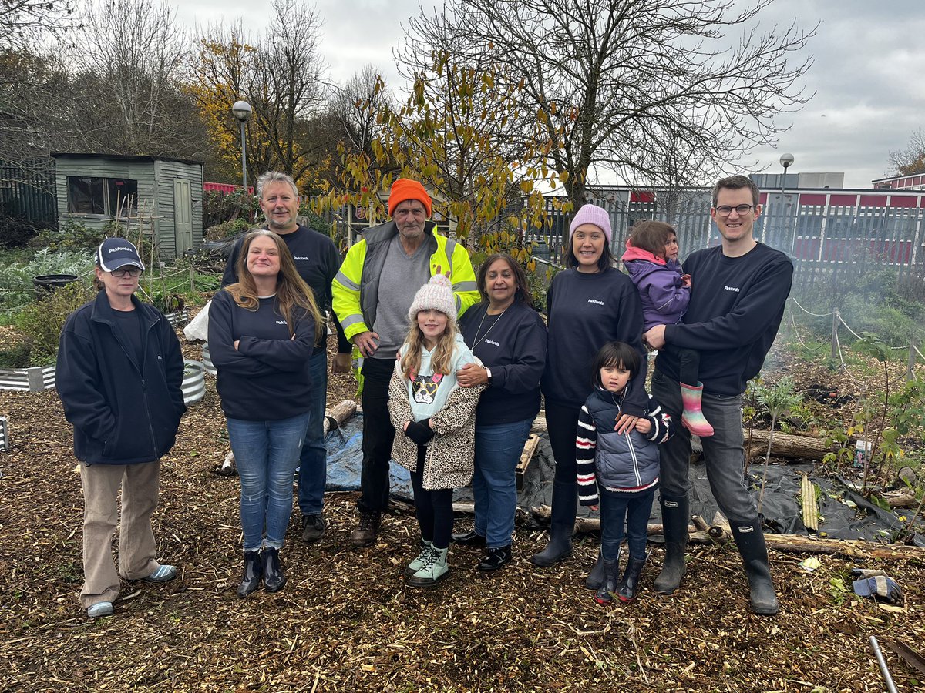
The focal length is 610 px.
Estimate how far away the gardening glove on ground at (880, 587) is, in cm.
303.5
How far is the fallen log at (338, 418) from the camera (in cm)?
545.7
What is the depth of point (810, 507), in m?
4.20
